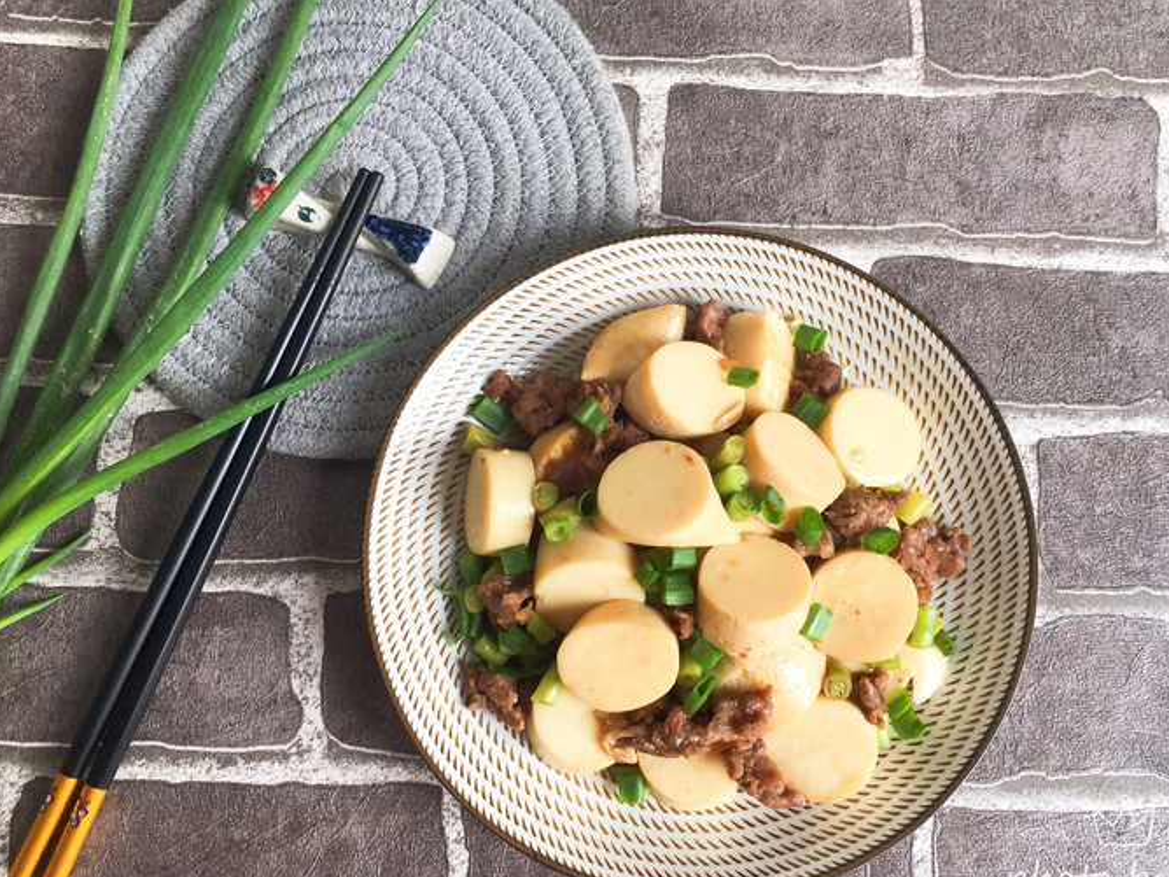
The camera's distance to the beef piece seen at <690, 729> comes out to 38.9 centimetres.
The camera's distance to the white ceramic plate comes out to 41.2 centimetres.
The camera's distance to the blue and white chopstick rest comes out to 42.1 centimetres.
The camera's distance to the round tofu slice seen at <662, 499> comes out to 38.1 centimetres.
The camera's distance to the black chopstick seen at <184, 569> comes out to 40.0 centimetres.
